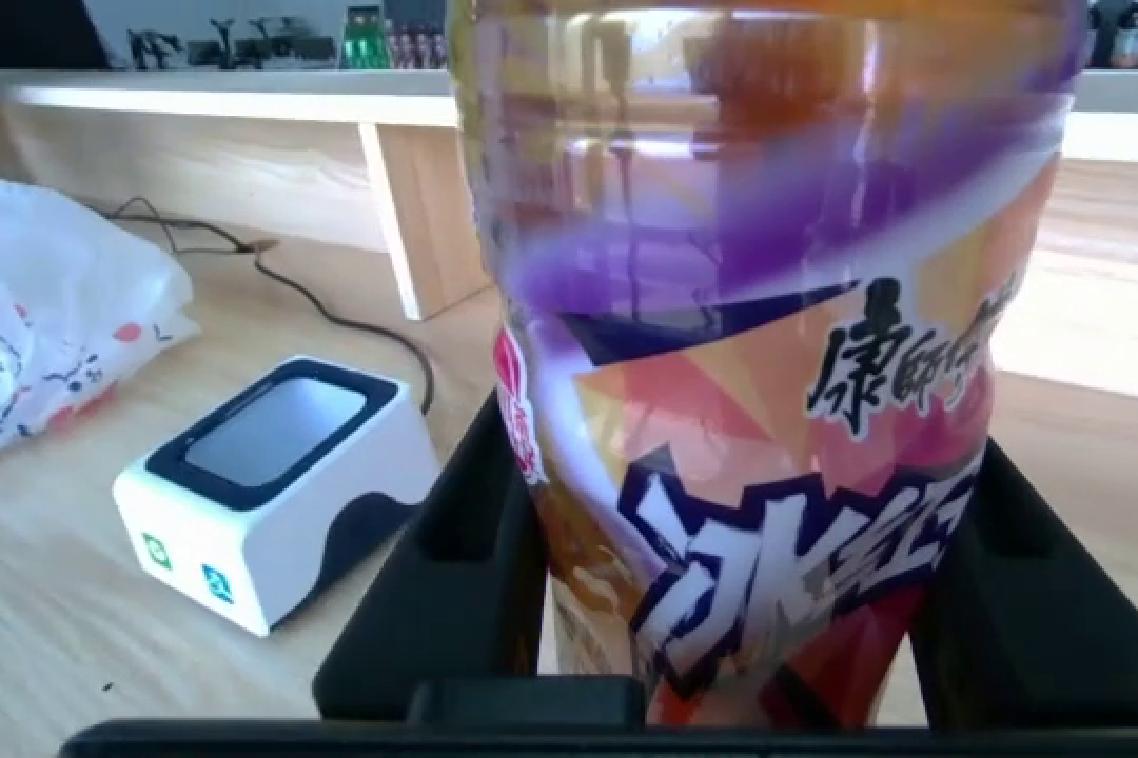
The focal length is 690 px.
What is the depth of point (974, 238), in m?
0.065
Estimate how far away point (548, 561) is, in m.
0.094
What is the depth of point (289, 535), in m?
0.292
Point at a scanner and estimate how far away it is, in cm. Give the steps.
Pixel: (277, 491)
Endpoints: (154, 578), (414, 405)
Apparent size = sqrt((414 - 154)^2 + (578 - 405)^2) = 312 px
True size ≈ 14.2 cm
Distance from the camera = focal length * true size / apparent size = 690 * 14.2 / 312 = 31.4 cm
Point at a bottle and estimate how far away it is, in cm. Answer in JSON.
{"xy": [772, 358], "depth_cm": 6.4}
